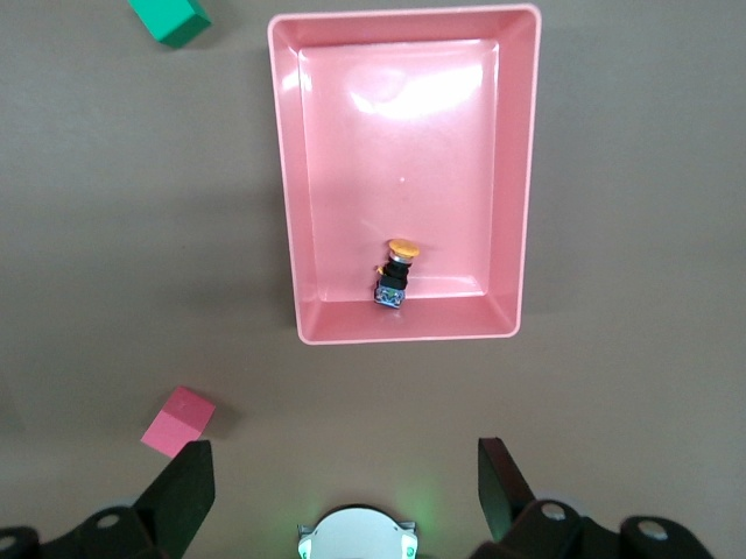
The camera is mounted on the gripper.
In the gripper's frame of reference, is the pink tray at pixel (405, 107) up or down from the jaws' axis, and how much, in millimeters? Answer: up 214
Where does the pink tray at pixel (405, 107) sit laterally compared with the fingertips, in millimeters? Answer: right 47
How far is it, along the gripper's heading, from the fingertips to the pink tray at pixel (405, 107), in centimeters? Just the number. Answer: 37.1
